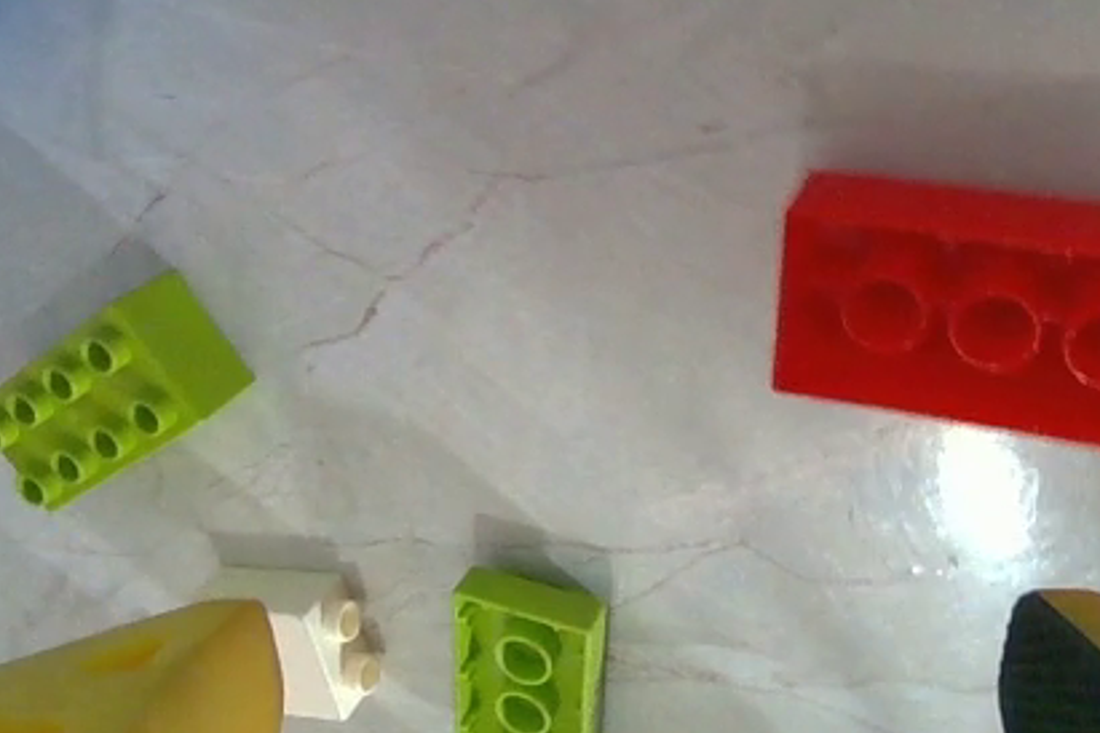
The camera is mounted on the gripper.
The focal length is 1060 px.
point-to-point distance the lime green lego located at (151, 367)–the red lego located at (1002, 308) = 16.9 cm.
object width the lime green lego located at (151, 367) = 3.0 cm.
camera range to the lime green lego located at (151, 367) = 22.0 cm.
